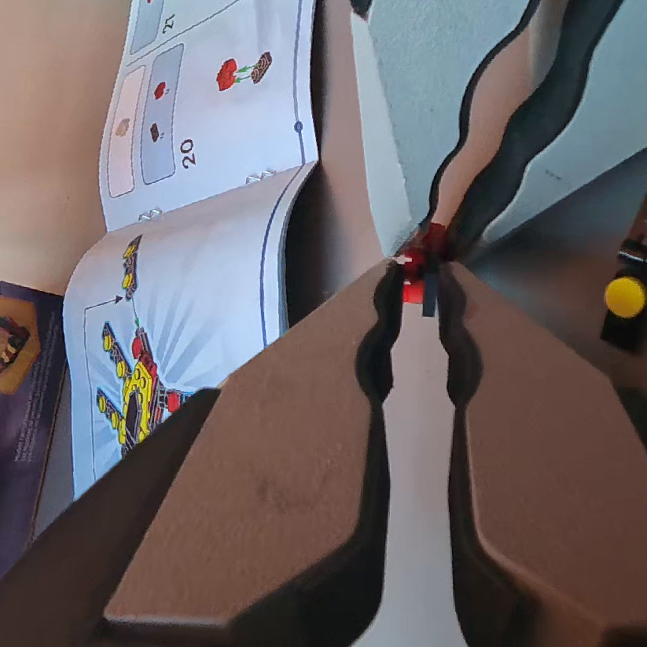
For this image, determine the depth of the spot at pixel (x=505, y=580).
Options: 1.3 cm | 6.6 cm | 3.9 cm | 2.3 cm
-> 6.6 cm
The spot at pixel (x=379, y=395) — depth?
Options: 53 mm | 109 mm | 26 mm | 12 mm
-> 109 mm
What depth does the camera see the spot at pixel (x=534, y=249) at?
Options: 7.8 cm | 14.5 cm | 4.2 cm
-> 14.5 cm
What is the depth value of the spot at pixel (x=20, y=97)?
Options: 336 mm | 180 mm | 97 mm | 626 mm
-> 336 mm
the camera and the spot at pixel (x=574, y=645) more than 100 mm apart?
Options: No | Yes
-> No
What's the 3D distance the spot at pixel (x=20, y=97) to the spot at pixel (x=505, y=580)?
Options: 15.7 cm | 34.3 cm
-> 34.3 cm
